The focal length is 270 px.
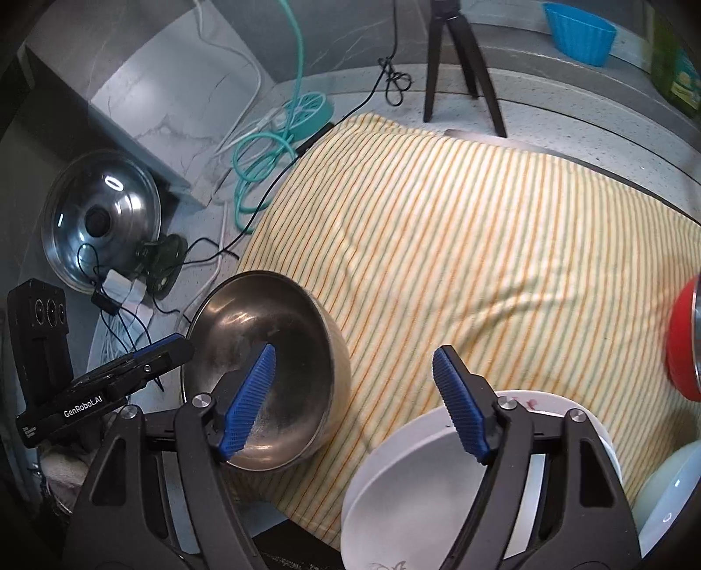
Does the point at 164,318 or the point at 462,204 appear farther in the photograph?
the point at 164,318

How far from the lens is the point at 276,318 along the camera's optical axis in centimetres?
19.9

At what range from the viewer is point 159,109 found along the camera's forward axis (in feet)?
0.995

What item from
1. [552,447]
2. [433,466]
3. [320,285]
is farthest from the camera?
[320,285]

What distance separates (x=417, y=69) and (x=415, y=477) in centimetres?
48.1

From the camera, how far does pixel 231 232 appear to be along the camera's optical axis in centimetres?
38.1

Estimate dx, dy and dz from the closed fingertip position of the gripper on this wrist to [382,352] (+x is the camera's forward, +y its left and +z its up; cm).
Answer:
(7.1, -2.3, -1.9)

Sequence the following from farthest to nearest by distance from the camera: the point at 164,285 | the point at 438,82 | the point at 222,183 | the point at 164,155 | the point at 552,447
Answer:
1. the point at 222,183
2. the point at 164,285
3. the point at 164,155
4. the point at 438,82
5. the point at 552,447

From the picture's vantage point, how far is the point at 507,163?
0.215 metres

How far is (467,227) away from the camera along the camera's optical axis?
0.207 metres

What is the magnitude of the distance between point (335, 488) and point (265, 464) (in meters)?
0.074

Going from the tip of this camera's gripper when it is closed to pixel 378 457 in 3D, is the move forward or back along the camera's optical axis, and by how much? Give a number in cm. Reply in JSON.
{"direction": "forward", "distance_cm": 2.0}

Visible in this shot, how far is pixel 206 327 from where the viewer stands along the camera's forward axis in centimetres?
19.7

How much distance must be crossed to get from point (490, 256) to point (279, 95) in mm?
546

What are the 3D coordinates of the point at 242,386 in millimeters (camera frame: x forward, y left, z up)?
(81, 36, -36)

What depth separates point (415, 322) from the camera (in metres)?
0.197

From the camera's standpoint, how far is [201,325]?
19.4 centimetres

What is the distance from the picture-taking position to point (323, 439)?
0.454 feet

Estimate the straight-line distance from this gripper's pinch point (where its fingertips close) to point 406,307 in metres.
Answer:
0.087

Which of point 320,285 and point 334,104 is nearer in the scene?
point 320,285

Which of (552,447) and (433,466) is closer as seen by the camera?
(552,447)

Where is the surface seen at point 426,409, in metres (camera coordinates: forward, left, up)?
(0.170, -0.052, -0.091)

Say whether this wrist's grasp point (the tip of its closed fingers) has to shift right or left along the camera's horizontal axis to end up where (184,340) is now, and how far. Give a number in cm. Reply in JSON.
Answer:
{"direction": "left", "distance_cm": 11.6}

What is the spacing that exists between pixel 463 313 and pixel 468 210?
91 mm

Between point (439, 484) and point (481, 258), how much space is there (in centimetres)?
16.8

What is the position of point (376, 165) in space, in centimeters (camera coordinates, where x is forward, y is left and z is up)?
(27.2, -2.7, 12.1)

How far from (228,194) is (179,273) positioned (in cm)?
16.5
